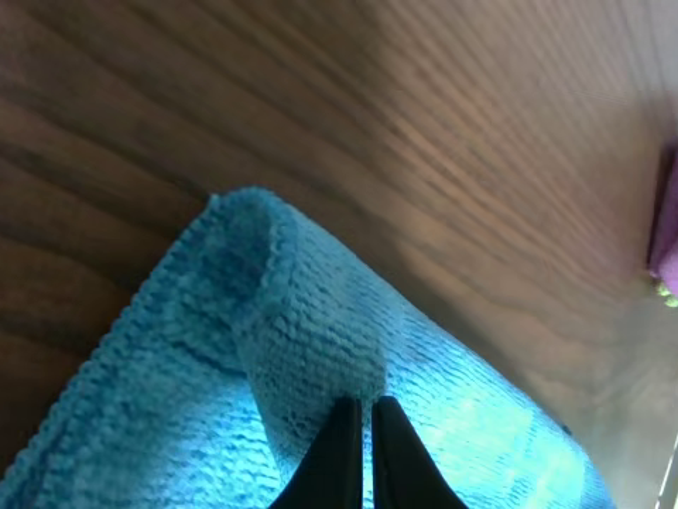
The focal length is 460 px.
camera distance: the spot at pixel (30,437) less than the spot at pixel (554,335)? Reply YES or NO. YES.
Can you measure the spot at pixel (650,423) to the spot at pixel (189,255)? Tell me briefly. About 607 mm, straight-line.
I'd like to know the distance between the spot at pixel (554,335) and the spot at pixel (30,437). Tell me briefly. Close to 243 mm.
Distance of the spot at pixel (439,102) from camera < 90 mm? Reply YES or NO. NO.
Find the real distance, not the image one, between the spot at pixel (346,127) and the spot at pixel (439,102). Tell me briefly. My estimate is 41 mm.
